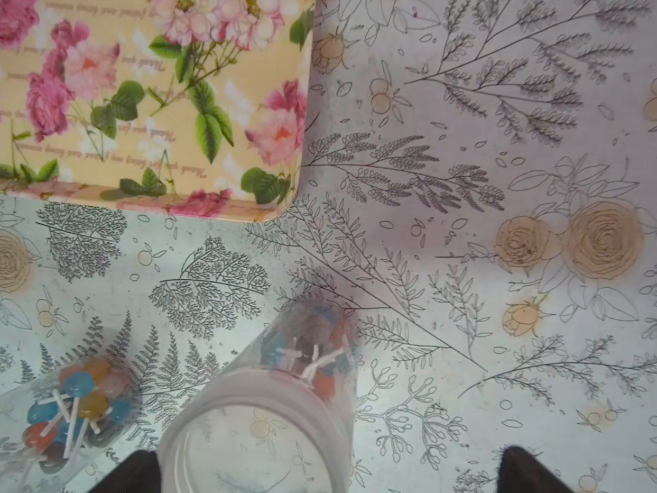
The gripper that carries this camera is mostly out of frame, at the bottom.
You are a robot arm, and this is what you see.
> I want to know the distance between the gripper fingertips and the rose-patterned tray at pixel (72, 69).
0.247 m
